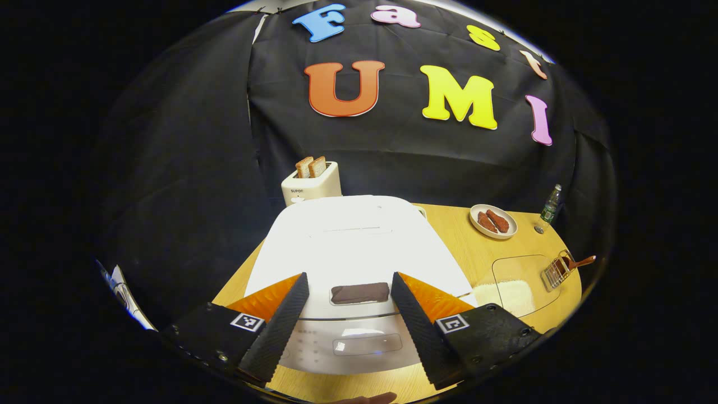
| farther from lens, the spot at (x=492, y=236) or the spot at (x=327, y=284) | the spot at (x=492, y=236) |
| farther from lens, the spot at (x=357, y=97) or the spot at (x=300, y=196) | the spot at (x=357, y=97) |
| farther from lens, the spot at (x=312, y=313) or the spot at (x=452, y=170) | the spot at (x=452, y=170) |
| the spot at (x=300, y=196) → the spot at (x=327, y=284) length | 32.4 centimetres |
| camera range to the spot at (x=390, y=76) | 51.4 centimetres |
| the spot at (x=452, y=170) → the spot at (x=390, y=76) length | 51.2 centimetres |
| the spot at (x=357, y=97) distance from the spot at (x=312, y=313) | 74.2 centimetres |
